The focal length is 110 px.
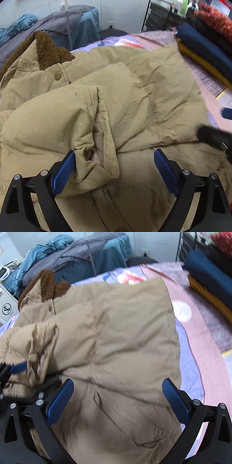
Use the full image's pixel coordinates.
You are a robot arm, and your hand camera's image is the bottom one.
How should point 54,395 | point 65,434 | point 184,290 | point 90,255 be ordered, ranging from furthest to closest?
1. point 90,255
2. point 184,290
3. point 65,434
4. point 54,395

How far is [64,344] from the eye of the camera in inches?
7.71

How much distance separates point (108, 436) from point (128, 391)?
0.09m

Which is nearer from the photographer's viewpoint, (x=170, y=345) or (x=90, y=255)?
(x=170, y=345)

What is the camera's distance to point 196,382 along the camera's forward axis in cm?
19.7

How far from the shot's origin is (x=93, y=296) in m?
0.26

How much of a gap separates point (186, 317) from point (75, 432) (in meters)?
0.38

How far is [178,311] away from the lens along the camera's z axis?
0.27 metres

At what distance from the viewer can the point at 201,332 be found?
9.24 inches

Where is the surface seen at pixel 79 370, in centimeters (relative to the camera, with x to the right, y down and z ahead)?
(-7.0, 4.3, 19.6)

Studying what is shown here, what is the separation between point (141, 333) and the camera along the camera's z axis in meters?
0.18

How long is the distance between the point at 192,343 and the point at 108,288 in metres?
0.25

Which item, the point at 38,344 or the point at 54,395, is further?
the point at 38,344

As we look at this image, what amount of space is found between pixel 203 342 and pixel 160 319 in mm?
165

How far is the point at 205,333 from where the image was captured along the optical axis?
0.756 feet

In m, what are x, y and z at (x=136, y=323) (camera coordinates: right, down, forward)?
(0.034, -0.041, 0.180)

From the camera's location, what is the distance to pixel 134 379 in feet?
0.55
